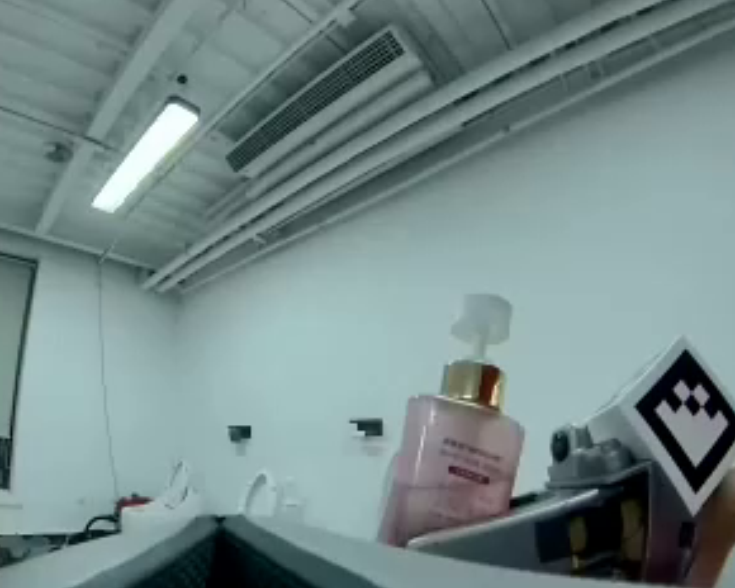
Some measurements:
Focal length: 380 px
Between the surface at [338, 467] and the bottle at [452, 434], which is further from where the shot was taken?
surface at [338, 467]
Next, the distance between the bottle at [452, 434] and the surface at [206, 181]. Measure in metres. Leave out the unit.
3.12
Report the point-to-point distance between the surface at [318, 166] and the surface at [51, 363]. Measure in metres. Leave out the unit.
2.89
